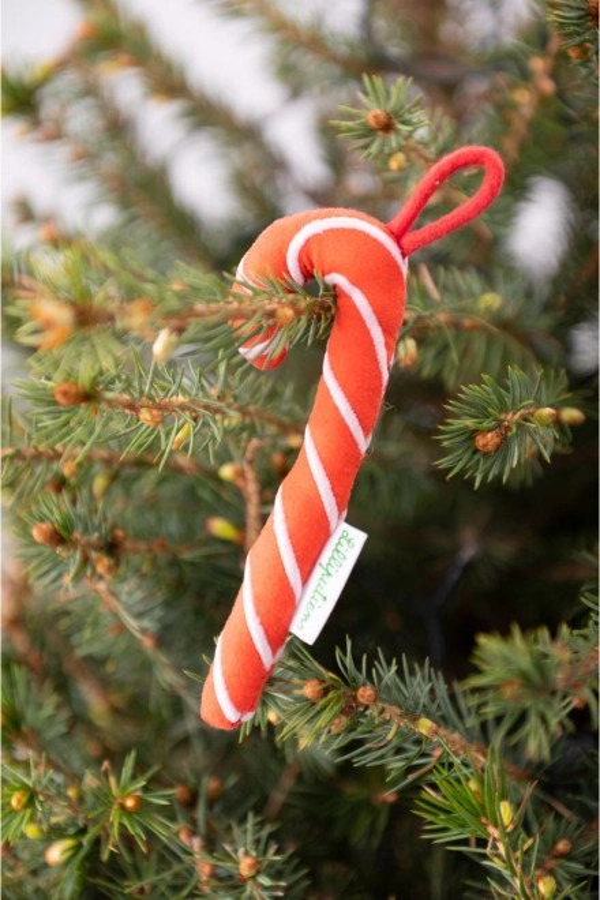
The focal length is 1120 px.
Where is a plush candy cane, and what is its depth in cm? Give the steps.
Position in the image: (332, 413)
Edges: (225, 724), (442, 160)
Apparent size = sqrt((442 - 225)^2 + (724 - 160)^2) = 604 px
Actual size ≈ 15.7 cm
Distance from the camera = focal length * actual size / apparent size = 1120 * 15.7 / 604 = 29.1 cm
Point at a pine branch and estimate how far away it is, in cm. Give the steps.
Position in the image: (506, 426)
Edges: (438, 462), (569, 394)
Apparent size = sqrt((569 - 438)^2 + (462 - 394)^2) = 148 px
Actual size ≈ 3.9 cm
Distance from the camera = focal length * actual size / apparent size = 1120 * 3.9 / 148 = 29.5 cm
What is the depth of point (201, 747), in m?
0.38
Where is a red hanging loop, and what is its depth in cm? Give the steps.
Position in the image: (456, 214)
Edges: (398, 242), (497, 154)
Apparent size = sqrt((497 - 398)^2 + (242 - 154)^2) = 132 px
Actual size ≈ 3.4 cm
Distance from the camera = focal length * actual size / apparent size = 1120 * 3.4 / 132 = 28.8 cm
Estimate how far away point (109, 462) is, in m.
0.36
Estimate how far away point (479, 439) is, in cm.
29.4
